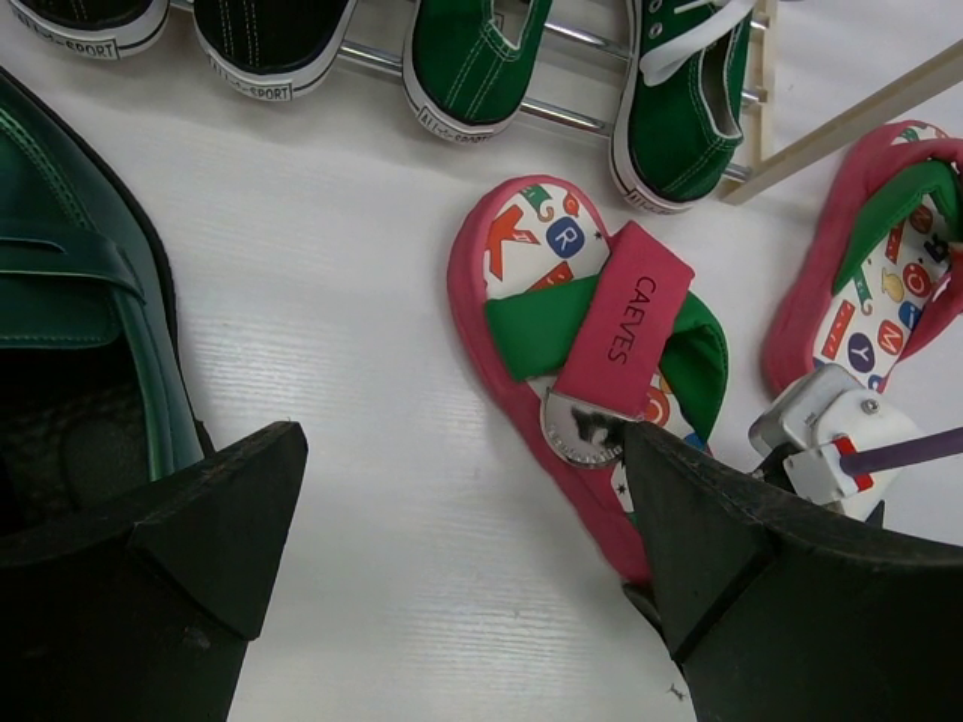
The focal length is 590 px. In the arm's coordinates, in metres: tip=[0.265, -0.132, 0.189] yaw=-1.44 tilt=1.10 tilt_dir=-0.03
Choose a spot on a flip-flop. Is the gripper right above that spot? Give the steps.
Flip-flop: at (583, 345)
Where the gripper would land: (374, 458)
Error right in the image ≈ 0.093 m
Error up in the image ≈ 0.053 m
Image right, in the arm's axes = (cos(yaw), sin(yaw)) = (cos(-1.44), sin(-1.44)) = (0.130, -0.991)
Image up, in the arm's axes = (-sin(yaw), cos(yaw)) = (0.991, 0.130)
Move = error right × image right + error up × image up = 0.093 × (0.130, -0.991) + 0.053 × (0.991, 0.130) = (0.065, -0.085) m
Goal = tip + move = (0.265, -0.132) + (0.065, -0.085) = (0.330, -0.217) m
Distance to move = √(0.065² + (-0.085)²) = 0.107 m
Lined up (within 0.02 m)? 0.107 ≥ 0.02, so no
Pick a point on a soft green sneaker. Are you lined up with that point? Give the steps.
Soft green sneaker: at (677, 136)
Where the gripper would land: (374, 458)
Error right in the image ≈ 0.143 m
Error up in the image ≈ 0.166 m
Image right, in the arm's axes = (cos(yaw), sin(yaw)) = (cos(-1.44), sin(-1.44)) = (0.130, -0.991)
Image up, in the arm's axes = (-sin(yaw), cos(yaw)) = (0.991, 0.130)
Move = error right × image right + error up × image up = 0.143 × (0.130, -0.991) + 0.166 × (0.991, 0.130) = (0.183, -0.120) m
Goal = tip + move = (0.265, -0.132) + (0.183, -0.120) = (0.448, -0.252) m
Distance to move = √(0.183² + (-0.120)²) = 0.219 m
Lined up (within 0.02 m)? 0.219 ≥ 0.02, so no
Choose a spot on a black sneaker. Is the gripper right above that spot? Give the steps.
Black sneaker: at (273, 48)
Where the gripper would land: (374, 458)
Error right in the image ≈ -0.060 m
Error up in the image ≈ 0.178 m
Image right, in the arm's axes = (cos(yaw), sin(yaw)) = (cos(-1.44), sin(-1.44)) = (0.130, -0.991)
Image up, in the arm's axes = (-sin(yaw), cos(yaw)) = (0.991, 0.130)
Move = error right × image right + error up × image up = -0.060 × (0.130, -0.991) + 0.178 × (0.991, 0.130) = (0.169, 0.083) m
Goal = tip + move = (0.265, -0.132) + (0.169, 0.083) = (0.434, -0.049) m
Distance to move = √(0.169² + 0.083²) = 0.188 m
Lined up (within 0.02 m)? 0.188 ≥ 0.02, so no
